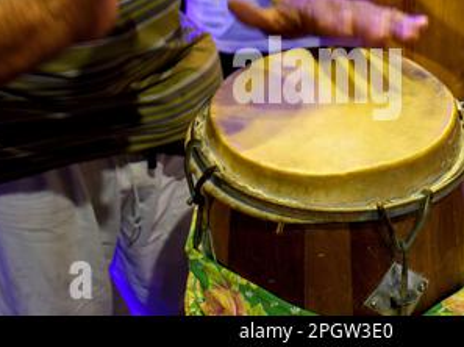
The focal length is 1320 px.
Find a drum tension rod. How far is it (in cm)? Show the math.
Pixel: (405, 249)
Edges: (400, 314), (424, 191)
Apparent size = sqrt((424 - 400)^2 + (314 - 191)^2) = 125 px
True size: about 12.5 cm
Distance from the camera = focal length * true size / apparent size = 1320 * 12.5 / 125 = 132.0 cm
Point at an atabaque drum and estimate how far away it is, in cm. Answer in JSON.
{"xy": [336, 180], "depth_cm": 129.8}
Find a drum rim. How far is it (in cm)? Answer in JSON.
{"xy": [336, 213], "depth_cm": 129.5}
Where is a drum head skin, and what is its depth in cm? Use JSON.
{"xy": [333, 132], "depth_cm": 136.1}
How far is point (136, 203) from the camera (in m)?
1.682
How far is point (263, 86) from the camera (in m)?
1.441
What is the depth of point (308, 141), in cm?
135.3
